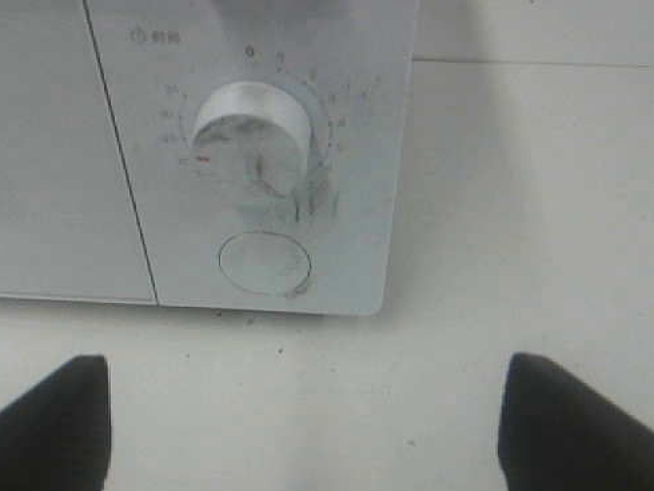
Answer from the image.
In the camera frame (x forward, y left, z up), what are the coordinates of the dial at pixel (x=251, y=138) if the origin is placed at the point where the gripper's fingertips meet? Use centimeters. 7.5, 1.7, 5.8
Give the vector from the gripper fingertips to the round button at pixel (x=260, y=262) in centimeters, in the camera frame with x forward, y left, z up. 13.6, 1.8, 1.9
